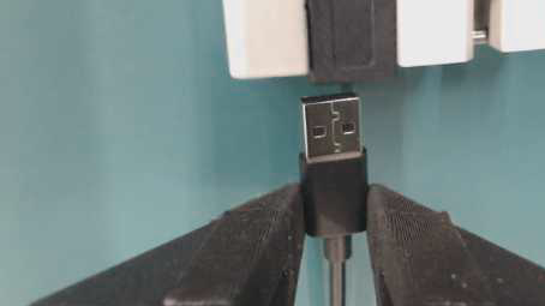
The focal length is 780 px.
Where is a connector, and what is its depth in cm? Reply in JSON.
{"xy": [334, 161], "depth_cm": 15.3}
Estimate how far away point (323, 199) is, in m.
0.155
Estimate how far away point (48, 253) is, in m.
0.176
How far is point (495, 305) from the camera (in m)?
0.088
